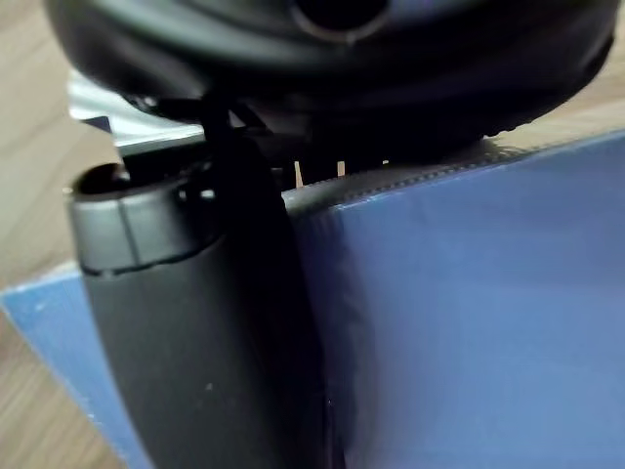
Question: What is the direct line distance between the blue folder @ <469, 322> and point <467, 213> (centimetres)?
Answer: Somewhere around 3.1 centimetres.

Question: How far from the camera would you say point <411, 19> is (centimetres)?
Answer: About 3.9 centimetres.

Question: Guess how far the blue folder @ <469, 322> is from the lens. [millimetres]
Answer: I'd say 79 millimetres.

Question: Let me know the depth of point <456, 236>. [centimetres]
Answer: I'd say 7.0 centimetres.

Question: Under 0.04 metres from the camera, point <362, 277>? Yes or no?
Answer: No

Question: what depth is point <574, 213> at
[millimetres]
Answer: The camera is 68 millimetres from point <574, 213>.

